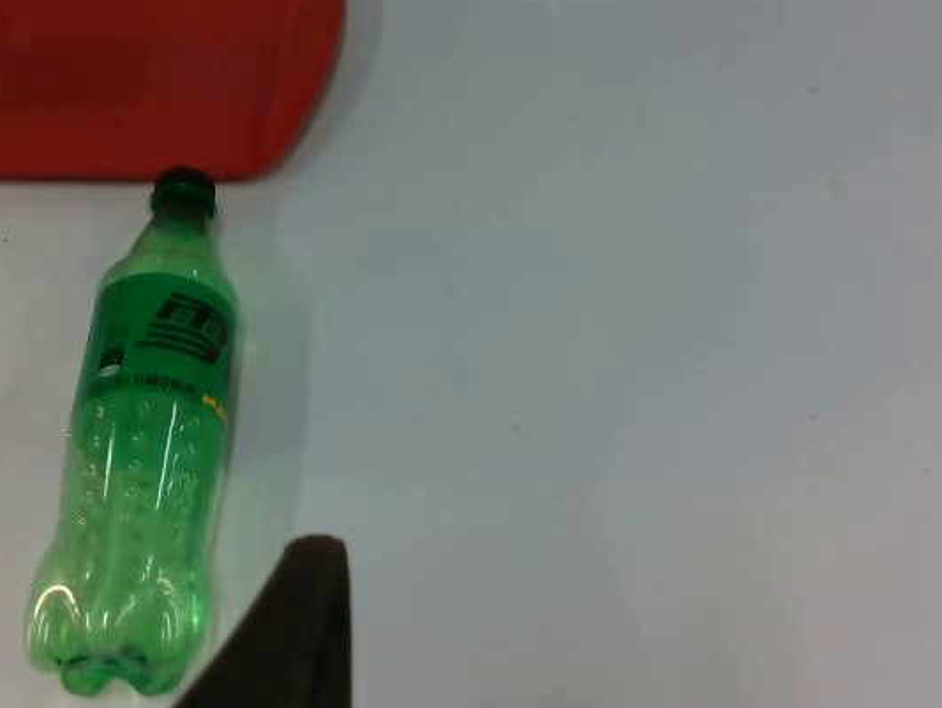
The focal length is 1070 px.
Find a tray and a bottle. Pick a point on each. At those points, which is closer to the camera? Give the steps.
Tray: pixel (147, 37), depth ≈ 64.7 cm
Bottle: pixel (120, 606), depth ≈ 37.6 cm
Compare the depths: 37.6 < 64.7
Closer to the camera: bottle
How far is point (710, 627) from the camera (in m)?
0.408
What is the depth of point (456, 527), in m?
0.438
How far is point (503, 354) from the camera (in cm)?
49.4
